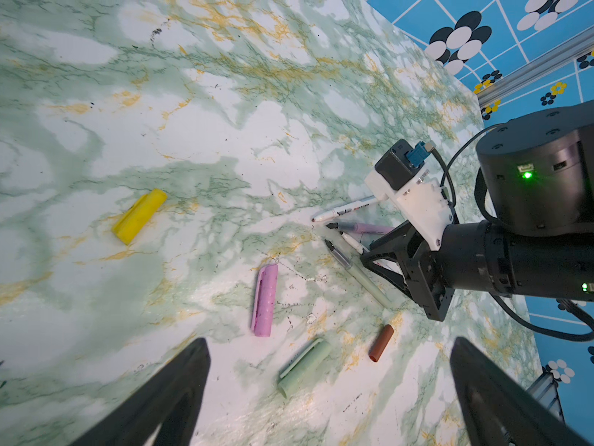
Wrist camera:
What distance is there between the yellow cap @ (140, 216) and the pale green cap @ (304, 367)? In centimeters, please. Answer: 17.9
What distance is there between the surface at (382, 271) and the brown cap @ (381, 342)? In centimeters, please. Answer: 7.9
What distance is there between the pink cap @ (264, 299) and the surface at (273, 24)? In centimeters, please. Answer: 30.4
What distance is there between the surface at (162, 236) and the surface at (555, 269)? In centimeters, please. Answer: 28.0
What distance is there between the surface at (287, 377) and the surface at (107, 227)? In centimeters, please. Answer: 17.8
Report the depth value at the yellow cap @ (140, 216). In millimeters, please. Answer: 193
